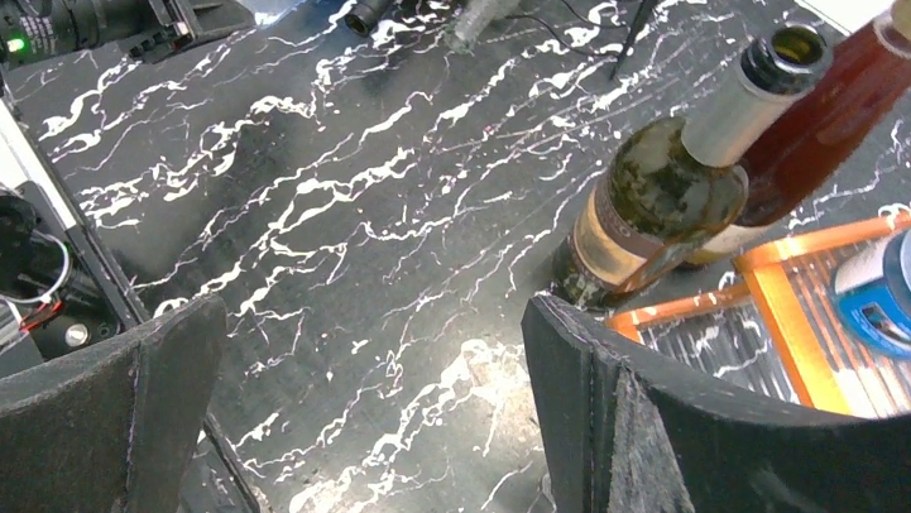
required lateral move for the dark green wine bottle at pixel (x=669, y=192) - Right
the white label at pixel (x=862, y=268) offset left or right - 24.9 cm right
sideways alignment to the reddish wine bottle at pixel (x=888, y=52) - 23.1 cm right
camera range to the dark green wine bottle at pixel (x=669, y=192) - 28.7 cm
